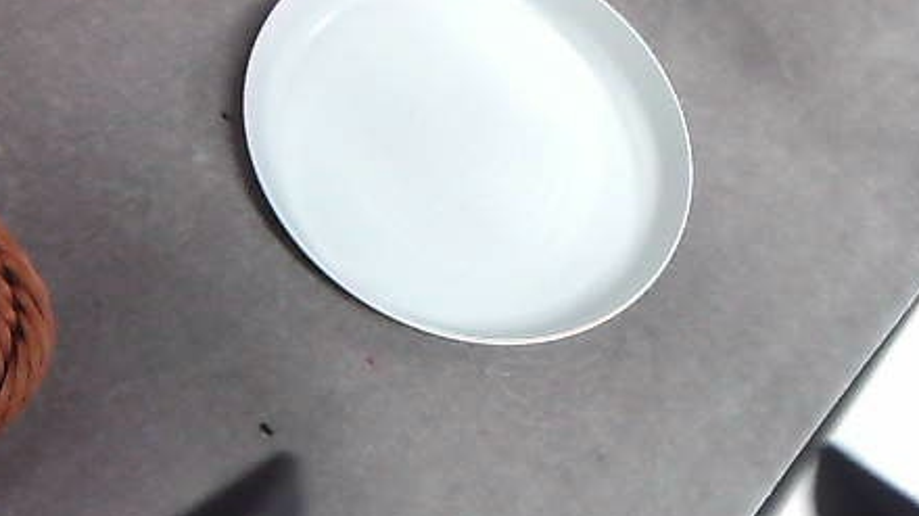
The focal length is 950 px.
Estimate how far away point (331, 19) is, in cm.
39.1
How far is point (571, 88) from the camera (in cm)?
42.4
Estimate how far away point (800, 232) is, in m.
0.44
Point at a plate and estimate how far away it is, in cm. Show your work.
Location: (466, 130)
Edge pixels: (259, 35), (676, 244)
Size in pixels = √((676 − 259)² + (244 − 35)²) = 466 px
True size ≈ 18.7 cm
Distance from the camera = focal length × true size / size in pixels = 950 × 18.7 / 466 = 38.1 cm
